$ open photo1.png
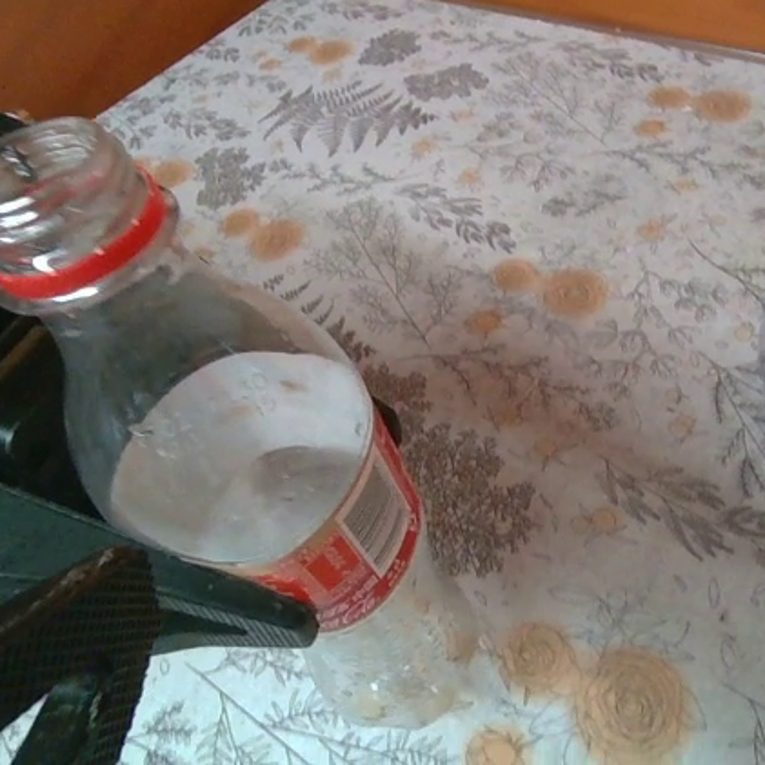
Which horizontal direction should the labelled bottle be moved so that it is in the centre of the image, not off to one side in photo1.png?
Right.
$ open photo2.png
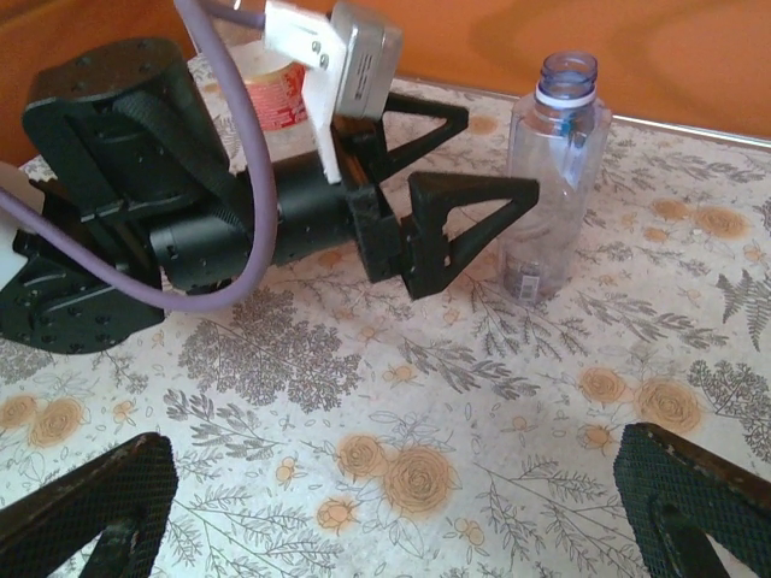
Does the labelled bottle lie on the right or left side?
Right.
